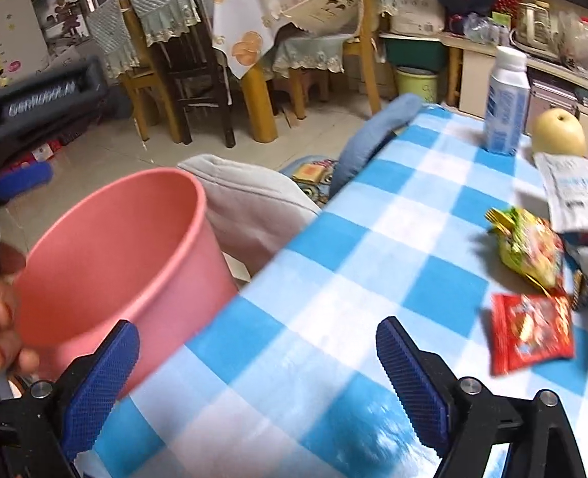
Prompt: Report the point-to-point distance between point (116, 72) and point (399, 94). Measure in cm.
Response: 147.2 cm

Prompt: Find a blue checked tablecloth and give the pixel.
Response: (308, 307)

